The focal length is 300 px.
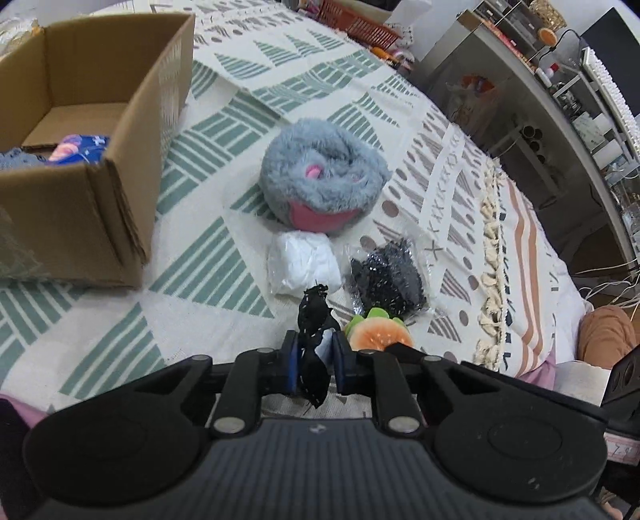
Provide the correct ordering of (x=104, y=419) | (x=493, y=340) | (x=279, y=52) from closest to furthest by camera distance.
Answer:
(x=104, y=419) < (x=493, y=340) < (x=279, y=52)

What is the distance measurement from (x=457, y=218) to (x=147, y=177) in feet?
1.164

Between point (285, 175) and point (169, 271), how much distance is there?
93mm

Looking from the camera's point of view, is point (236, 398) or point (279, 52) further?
point (279, 52)

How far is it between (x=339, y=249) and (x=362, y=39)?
0.592 m

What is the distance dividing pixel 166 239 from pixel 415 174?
296 millimetres

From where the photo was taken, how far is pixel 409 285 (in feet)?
0.745

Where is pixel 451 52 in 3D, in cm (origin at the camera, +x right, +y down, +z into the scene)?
(29.7, -47.1, 47.7)

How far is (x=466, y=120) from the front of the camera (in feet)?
2.474

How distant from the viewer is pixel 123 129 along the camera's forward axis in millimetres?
80

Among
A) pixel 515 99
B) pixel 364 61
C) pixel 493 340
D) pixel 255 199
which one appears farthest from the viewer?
pixel 515 99

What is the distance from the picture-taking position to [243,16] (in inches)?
14.64

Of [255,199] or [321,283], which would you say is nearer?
[321,283]

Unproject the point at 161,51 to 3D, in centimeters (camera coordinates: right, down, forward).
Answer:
(-13.1, -18.2, 17.6)

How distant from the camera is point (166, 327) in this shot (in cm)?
15.1

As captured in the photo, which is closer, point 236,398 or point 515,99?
point 236,398

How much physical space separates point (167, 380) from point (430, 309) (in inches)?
9.03

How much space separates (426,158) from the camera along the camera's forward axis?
379 millimetres

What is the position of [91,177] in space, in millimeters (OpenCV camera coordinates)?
(-72, -28, 72)

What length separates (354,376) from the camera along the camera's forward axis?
0.098 metres

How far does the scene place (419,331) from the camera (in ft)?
0.785

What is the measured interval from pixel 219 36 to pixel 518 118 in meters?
0.891

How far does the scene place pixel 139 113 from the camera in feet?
0.302
